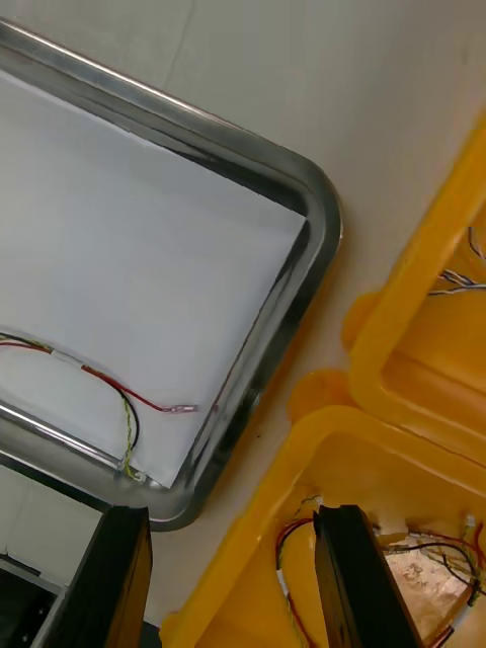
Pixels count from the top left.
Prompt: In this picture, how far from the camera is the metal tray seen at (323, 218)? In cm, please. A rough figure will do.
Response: It's 20 centimeters away.

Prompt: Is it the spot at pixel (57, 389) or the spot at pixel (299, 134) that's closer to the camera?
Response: Closer: the spot at pixel (299, 134)

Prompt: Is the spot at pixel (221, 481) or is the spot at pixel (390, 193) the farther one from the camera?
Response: The spot at pixel (221, 481) is farther.

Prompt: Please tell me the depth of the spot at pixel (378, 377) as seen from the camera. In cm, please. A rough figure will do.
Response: Maybe 19 centimeters.

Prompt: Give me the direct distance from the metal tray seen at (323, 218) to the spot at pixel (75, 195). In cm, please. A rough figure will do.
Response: Estimated: 15 centimeters.

